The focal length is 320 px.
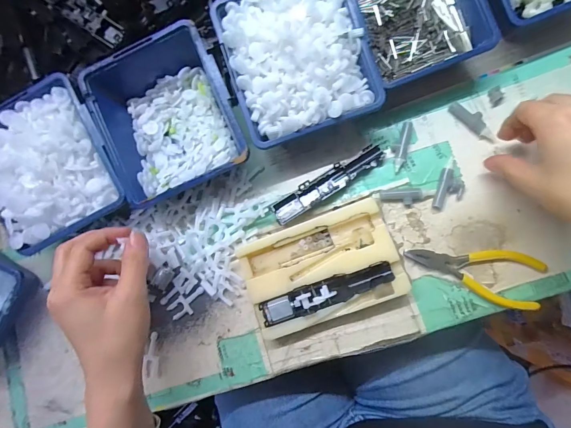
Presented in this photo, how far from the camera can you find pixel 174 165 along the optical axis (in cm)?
32.7

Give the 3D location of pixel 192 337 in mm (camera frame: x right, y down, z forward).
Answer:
(-93, 123, 315)

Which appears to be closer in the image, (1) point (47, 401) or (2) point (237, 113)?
(2) point (237, 113)

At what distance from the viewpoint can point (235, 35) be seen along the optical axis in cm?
27.4

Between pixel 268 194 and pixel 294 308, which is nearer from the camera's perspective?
pixel 294 308

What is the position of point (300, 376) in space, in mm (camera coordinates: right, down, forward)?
(17, 187, 362)

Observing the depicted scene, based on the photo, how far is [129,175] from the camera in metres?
0.29

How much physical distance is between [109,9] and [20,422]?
17.62 inches

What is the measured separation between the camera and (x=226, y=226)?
1.039ft

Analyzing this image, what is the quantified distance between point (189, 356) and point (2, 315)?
0.18m

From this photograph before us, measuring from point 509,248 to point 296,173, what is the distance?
20.6 centimetres

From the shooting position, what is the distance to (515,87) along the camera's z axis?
0.30m

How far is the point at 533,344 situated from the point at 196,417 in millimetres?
689

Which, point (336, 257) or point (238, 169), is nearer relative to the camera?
point (336, 257)

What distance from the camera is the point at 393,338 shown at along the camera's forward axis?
11.34 inches

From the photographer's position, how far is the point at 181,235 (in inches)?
12.73

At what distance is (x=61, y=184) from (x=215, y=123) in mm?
155

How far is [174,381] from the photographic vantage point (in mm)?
310

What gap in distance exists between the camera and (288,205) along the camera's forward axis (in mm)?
314

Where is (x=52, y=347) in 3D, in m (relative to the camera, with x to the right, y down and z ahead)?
(-0.247, 0.141, 0.334)

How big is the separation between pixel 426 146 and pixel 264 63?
17.1 centimetres
